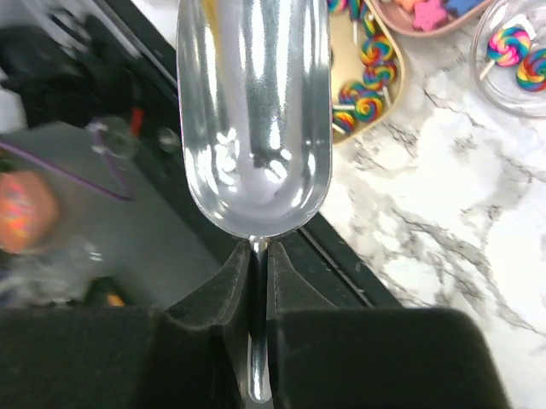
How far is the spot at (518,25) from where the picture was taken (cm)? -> 23.0 cm.
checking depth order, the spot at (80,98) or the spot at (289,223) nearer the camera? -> The spot at (289,223).
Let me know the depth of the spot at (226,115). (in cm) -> 12.4 cm.
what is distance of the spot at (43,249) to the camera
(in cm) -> 66.3 cm.
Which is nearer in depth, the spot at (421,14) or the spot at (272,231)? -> The spot at (272,231).
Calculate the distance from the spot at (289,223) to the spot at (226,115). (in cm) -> 4.8 cm.
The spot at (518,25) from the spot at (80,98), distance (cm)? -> 37.7 cm.
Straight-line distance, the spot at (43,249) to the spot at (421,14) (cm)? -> 74.6 cm.
